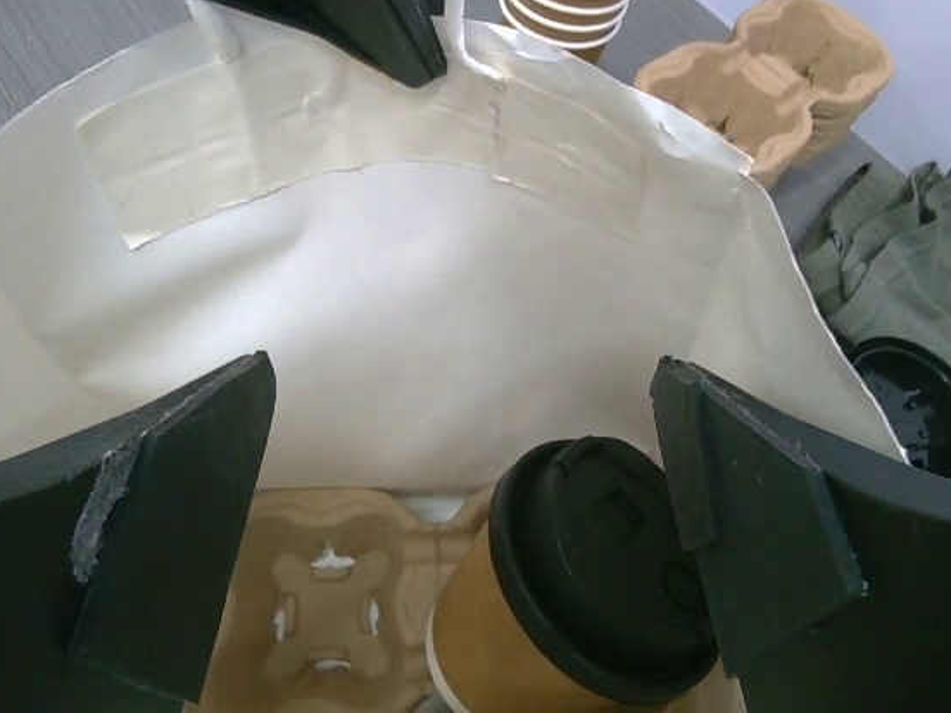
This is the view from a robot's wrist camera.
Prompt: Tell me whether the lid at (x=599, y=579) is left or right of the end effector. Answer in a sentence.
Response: I'd say right.

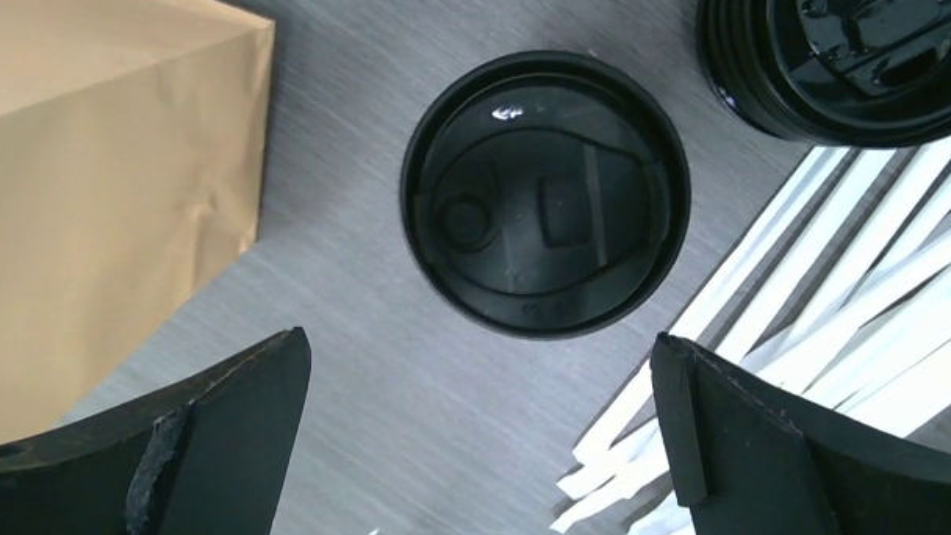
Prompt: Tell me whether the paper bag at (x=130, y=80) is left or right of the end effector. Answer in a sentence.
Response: I'd say left.

